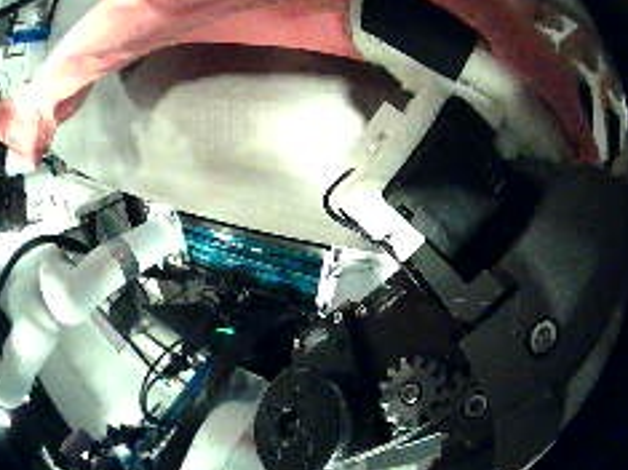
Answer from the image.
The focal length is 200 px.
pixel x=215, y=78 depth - 159 millimeters
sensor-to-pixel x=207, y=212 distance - 251 millimeters
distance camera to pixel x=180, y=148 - 210 millimeters
